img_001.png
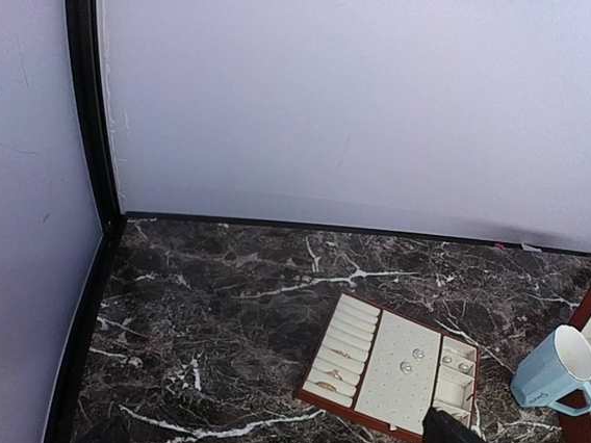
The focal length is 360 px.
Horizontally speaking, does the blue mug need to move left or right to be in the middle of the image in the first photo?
Left.

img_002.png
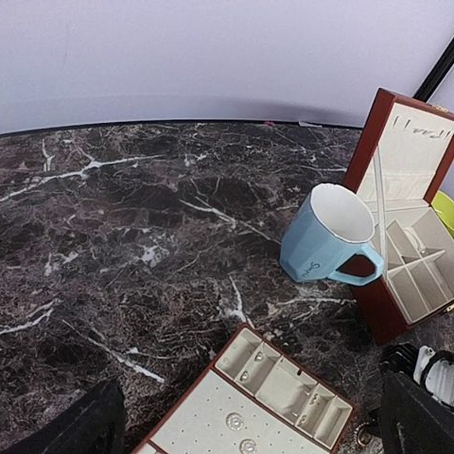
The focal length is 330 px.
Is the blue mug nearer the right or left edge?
Right.

